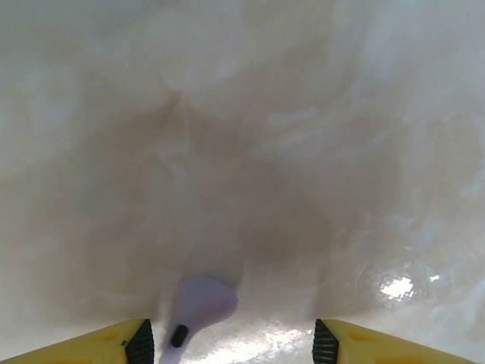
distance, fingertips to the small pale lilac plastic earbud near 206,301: 0.013 meters
